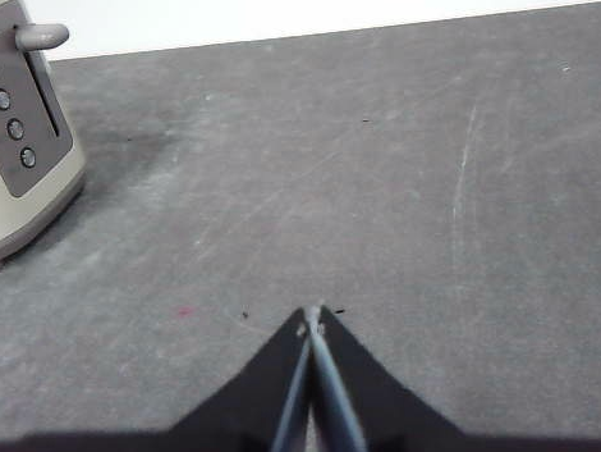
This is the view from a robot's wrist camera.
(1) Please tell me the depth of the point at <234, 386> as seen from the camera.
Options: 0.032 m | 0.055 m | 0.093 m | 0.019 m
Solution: 0.093 m
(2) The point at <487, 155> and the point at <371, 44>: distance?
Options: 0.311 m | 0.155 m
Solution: 0.311 m
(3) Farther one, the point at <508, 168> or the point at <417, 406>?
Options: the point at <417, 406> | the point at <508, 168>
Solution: the point at <508, 168>
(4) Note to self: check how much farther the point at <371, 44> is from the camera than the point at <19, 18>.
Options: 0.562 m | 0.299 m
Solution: 0.299 m
